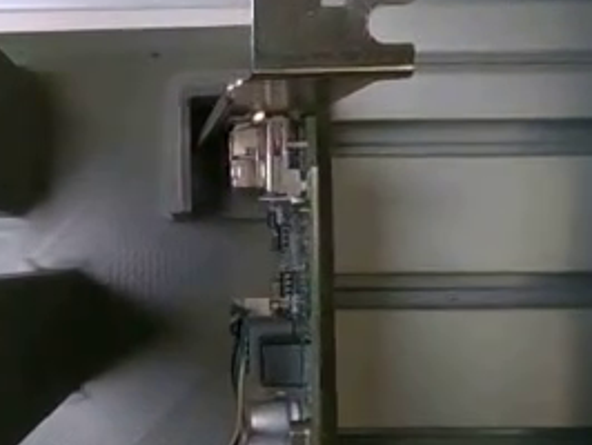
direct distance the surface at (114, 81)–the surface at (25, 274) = 5.5 cm
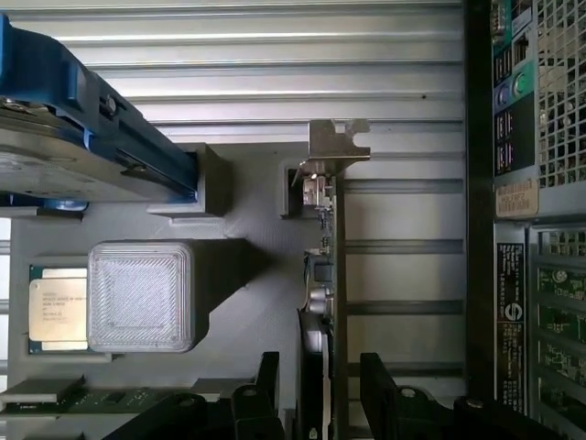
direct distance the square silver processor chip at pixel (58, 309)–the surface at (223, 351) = 10.3 cm
